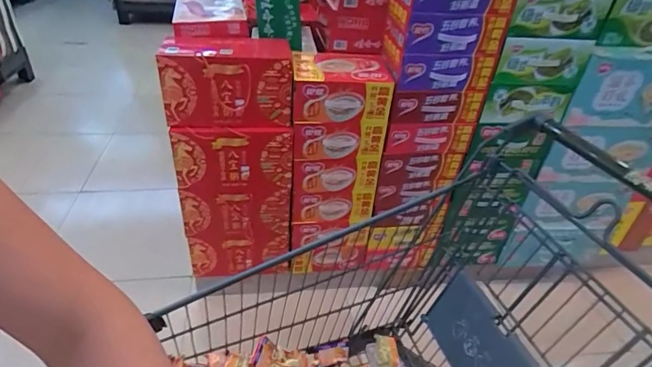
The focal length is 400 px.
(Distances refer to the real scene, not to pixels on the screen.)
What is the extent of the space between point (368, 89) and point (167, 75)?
0.526 m

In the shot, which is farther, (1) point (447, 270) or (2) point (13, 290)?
(1) point (447, 270)

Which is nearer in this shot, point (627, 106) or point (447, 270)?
point (447, 270)

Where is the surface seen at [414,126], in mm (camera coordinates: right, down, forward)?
(267, -174, 1224)

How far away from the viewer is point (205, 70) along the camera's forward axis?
3.415 feet

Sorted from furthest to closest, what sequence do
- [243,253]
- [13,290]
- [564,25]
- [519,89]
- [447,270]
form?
1. [243,253]
2. [519,89]
3. [564,25]
4. [447,270]
5. [13,290]

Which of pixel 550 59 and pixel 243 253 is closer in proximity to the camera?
pixel 550 59

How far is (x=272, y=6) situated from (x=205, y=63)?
27.8 centimetres

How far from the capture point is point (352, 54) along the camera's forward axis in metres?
1.243

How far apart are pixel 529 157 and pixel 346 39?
71.7cm

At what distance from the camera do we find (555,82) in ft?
3.859

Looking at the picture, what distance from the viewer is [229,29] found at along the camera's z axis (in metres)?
1.139

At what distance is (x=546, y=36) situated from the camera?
1.090 metres

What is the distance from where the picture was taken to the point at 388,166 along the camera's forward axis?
1.309m

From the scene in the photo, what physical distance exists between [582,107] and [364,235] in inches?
31.56

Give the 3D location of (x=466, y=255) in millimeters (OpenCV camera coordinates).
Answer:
(295, 151, 848)

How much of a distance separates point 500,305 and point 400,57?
2.312 ft

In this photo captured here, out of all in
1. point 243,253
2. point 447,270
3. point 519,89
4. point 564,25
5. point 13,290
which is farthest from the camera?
point 243,253

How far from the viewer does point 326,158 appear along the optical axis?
124.0 cm

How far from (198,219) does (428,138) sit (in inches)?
30.36

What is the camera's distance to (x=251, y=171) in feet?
4.023

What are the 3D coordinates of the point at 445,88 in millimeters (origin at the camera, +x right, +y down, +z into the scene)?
(337, -268, 1136)

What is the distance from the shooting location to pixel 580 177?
1.375 meters
